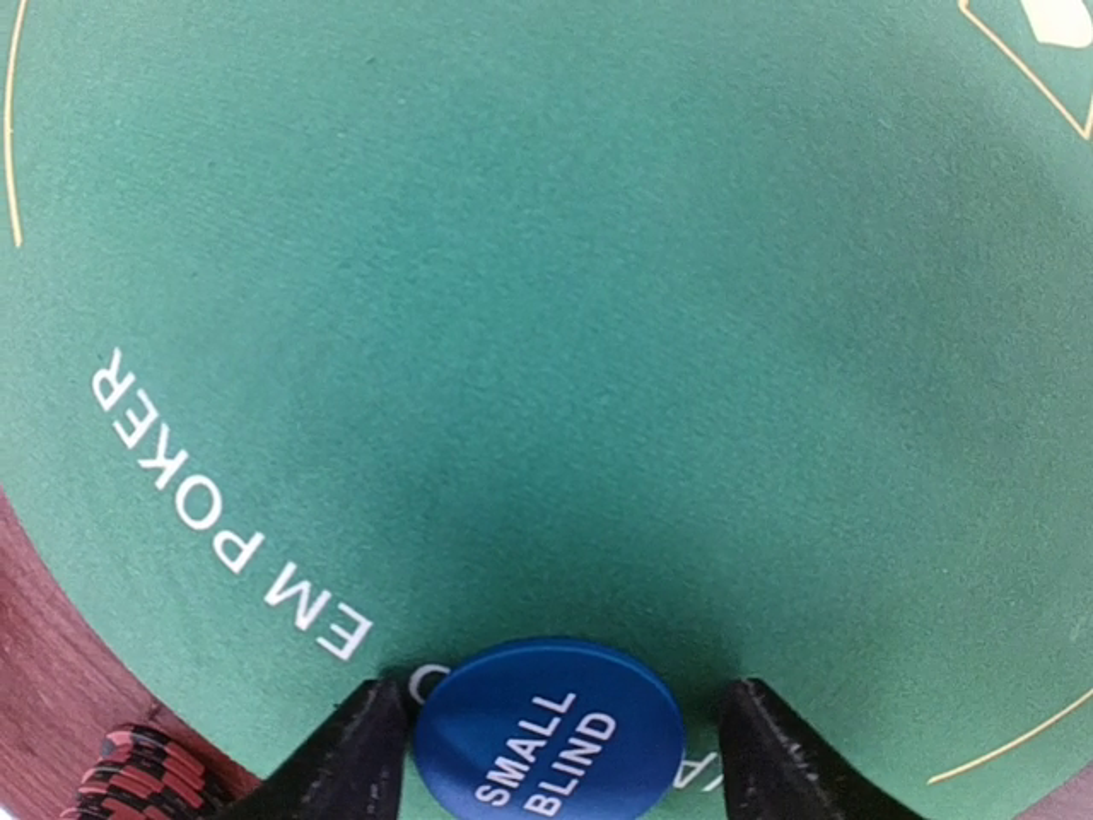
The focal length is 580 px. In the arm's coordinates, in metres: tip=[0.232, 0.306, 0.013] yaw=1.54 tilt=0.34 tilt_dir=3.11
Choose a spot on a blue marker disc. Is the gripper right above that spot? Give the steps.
Blue marker disc: at (549, 726)
Spot straight below the gripper: (564, 716)
Error right in the picture ≈ -0.002 m
Error up in the picture ≈ 0.000 m
Picture right, in the arm's axes = (cos(yaw), sin(yaw)) = (cos(1.54), sin(1.54)) = (0.031, 1.000)
Picture up, in the arm's axes = (-sin(yaw), cos(yaw)) = (-1.000, 0.031)
Move = error right · picture right + error up · picture up = -0.002 · (0.031, 1.000) + 0.000 · (-1.000, 0.031) = (0.000, -0.002) m
Goal = tip + move = (0.232, 0.306) + (0.000, -0.002) = (0.232, 0.304) m
Distance to move = √(0.000² + (-0.002)²) = 0.002 m
Lined up (within 0.02 m)? 0.002 < 0.02, so yes
